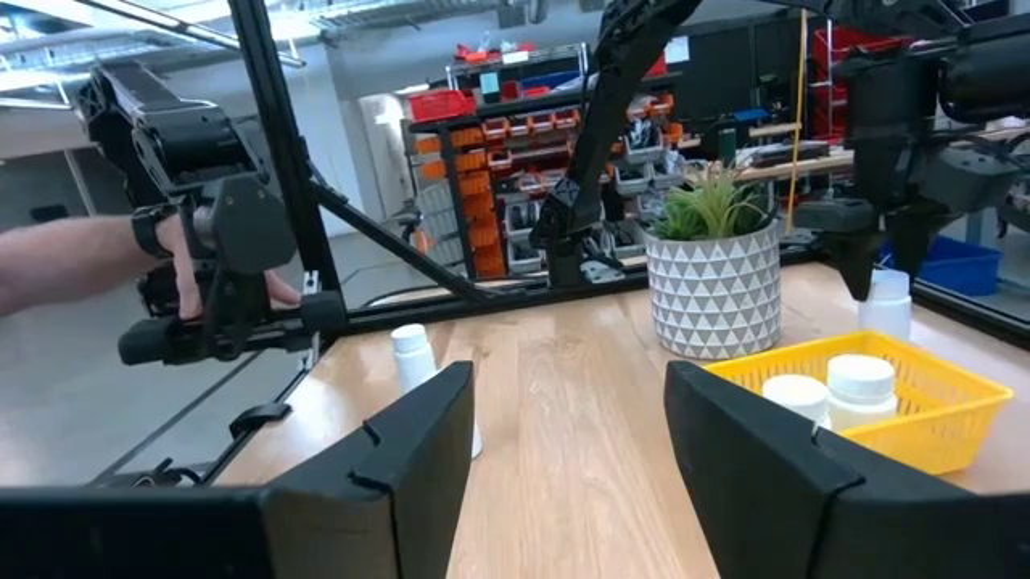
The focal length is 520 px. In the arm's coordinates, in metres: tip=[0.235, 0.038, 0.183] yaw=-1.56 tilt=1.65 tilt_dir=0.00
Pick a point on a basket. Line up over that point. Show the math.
Basket: pixel (931, 439)
Spot straight below the gripper: below the image
Error right in the image ≈ 0.212 m
Error up in the image ≈ 0.179 m
Image right, in the arm's axes = (cos(yaw), sin(yaw)) = (cos(-1.56), sin(-1.56)) = (0.011, -1.000)
Image up, in the arm's axes = (-sin(yaw), cos(yaw)) = (1.000, 0.011)
Move = error right × image right + error up × image up = 0.212 × (0.011, -1.000) + 0.179 × (1.000, 0.011) = (0.181, -0.210) m
Goal = tip + move = (0.235, 0.038) + (0.181, -0.210) = (0.416, -0.172) m
Distance to move = √(0.181² + (-0.210)²) = 0.277 m
Lined up before the move (within 0.02 m)? 0.277 ≥ 0.02, so no
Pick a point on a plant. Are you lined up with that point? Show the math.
Plant: pixel (713, 211)
Spot straight below the gripper: below the image
Error right in the image ≈ 0.168 m
Error up in the image ≈ 0.404 m
Image right, in the arm's axes = (cos(yaw), sin(yaw)) = (cos(-1.56), sin(-1.56)) = (0.011, -1.000)
Image up, in the arm's axes = (-sin(yaw), cos(yaw)) = (1.000, 0.011)
Move = error right × image right + error up × image up = 0.168 × (0.011, -1.000) + 0.404 × (1.000, 0.011) = (0.406, -0.164) m
Goal = tip + move = (0.235, 0.038) + (0.406, -0.164) = (0.641, -0.126) m
Distance to move = √(0.406² + (-0.164)²) = 0.438 m
Lined up (within 0.02 m)? 0.438 ≥ 0.02, so no
